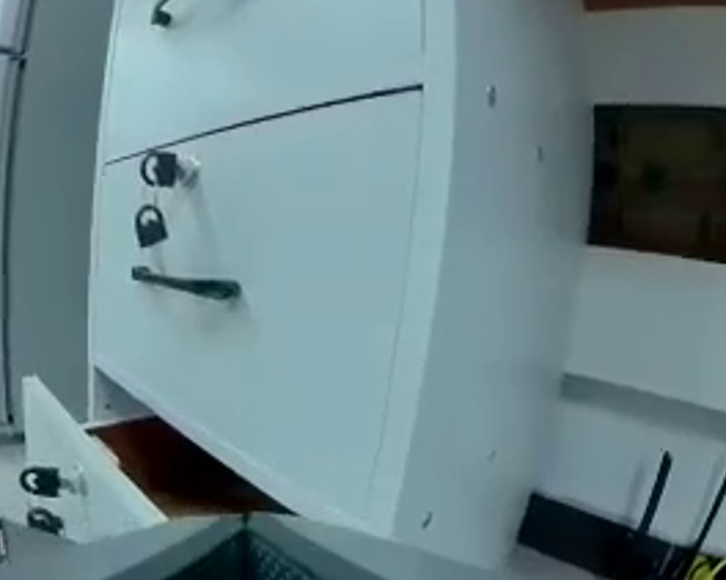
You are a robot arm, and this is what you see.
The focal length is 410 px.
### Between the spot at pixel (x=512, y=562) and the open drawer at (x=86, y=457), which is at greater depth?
the spot at pixel (x=512, y=562)

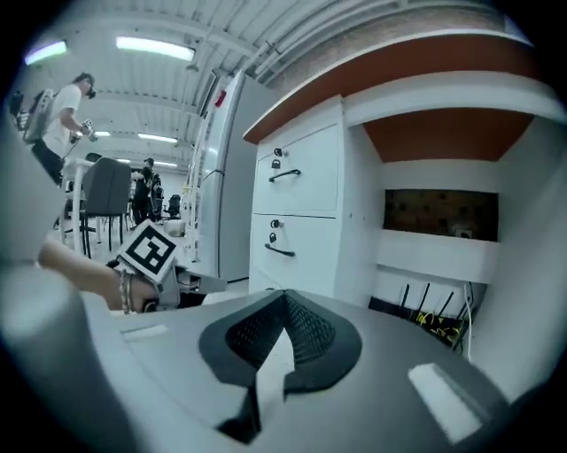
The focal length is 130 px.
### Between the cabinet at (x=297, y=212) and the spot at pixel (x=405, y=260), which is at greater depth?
the spot at pixel (x=405, y=260)

